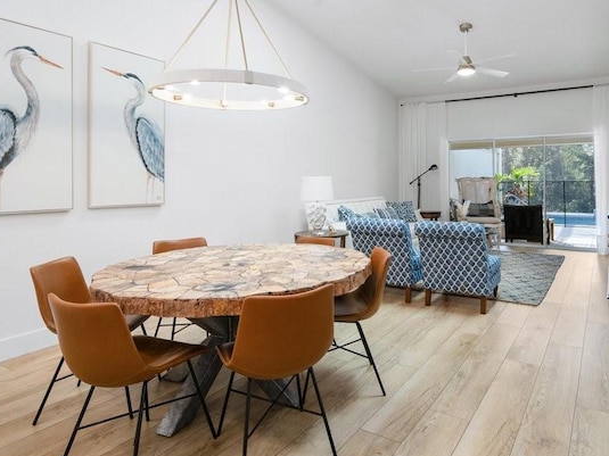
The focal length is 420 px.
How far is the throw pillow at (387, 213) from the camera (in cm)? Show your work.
Opposite edges: (374, 212), (398, 213)
Physical span: about 37.6 cm
Span in pixels = sqrt((398 - 374)^2 + (213 - 212)^2) = 24 px
Distance from the camera = focal length * physical span / span in pixels = 420 * 37.6 / 24 = 658.0 cm
